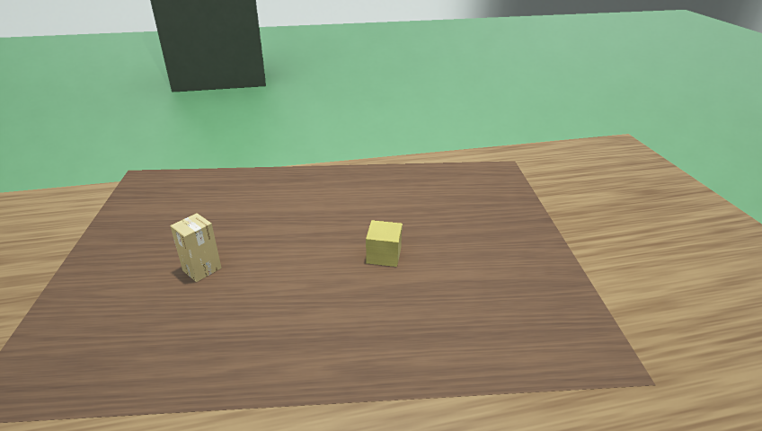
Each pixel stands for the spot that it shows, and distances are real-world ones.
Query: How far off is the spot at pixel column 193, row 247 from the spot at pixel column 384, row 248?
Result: Approx. 19.7 cm.
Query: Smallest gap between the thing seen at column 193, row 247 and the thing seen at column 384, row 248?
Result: Approx. 15.8 cm.
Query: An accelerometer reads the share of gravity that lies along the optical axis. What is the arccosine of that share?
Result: Approx. 55 degrees.
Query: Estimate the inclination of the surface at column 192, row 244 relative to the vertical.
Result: Approx. 0 degrees.
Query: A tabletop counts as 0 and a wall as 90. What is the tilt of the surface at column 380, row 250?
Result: Approx. 90 degrees.
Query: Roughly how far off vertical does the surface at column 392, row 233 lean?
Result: Approx. 90 degrees.
